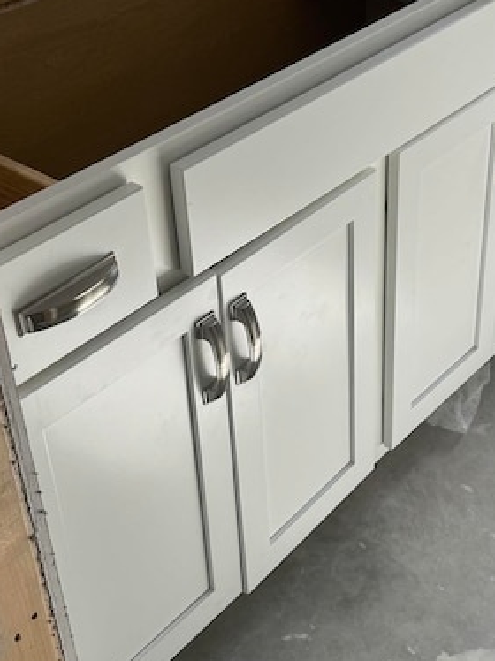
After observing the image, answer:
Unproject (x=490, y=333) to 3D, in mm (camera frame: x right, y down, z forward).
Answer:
(438, 4, 1841)

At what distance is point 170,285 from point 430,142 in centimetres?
48

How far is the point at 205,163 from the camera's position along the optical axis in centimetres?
110

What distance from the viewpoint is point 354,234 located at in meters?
1.38

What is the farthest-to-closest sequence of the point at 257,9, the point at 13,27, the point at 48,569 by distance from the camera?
1. the point at 257,9
2. the point at 13,27
3. the point at 48,569

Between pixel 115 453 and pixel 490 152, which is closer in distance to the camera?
pixel 115 453

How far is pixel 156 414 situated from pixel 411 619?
2.04 ft

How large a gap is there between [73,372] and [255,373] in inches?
11.3

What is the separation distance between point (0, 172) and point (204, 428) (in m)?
0.39

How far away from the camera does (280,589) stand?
164cm

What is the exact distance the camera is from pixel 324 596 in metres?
1.62

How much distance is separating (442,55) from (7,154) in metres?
0.63

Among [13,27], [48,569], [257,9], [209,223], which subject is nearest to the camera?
[48,569]

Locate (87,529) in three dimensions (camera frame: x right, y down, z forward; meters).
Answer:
(-0.18, 0.22, 1.18)

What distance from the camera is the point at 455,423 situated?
1895 mm

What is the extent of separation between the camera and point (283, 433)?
142cm

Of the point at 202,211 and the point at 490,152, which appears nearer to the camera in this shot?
the point at 202,211

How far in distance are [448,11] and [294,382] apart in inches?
22.1

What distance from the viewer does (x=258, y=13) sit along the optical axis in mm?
1773

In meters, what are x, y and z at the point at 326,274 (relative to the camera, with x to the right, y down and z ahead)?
(0.10, -0.07, 1.36)

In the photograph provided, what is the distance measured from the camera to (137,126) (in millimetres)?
1644

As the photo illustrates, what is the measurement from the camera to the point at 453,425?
190 cm

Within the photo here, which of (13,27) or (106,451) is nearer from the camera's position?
(106,451)
